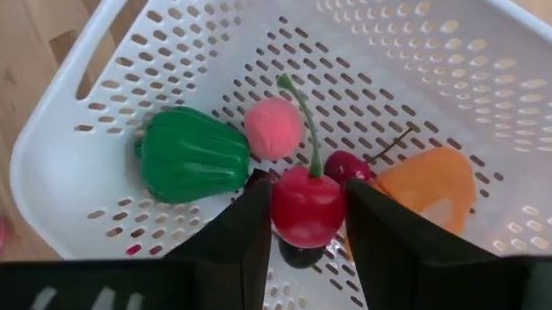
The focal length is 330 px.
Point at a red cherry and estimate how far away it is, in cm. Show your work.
Location: (345, 167)
Endpoints: (328, 158), (364, 180)
Span in pixels = √((364 - 328)² + (180 - 158)²) = 42 px
Physical span ≈ 2.2 cm
Distance from the camera = focal length × physical span / span in pixels = 330 × 2.2 / 42 = 17.3 cm
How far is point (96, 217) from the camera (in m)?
0.133
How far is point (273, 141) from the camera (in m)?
0.160
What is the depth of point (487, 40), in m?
0.104
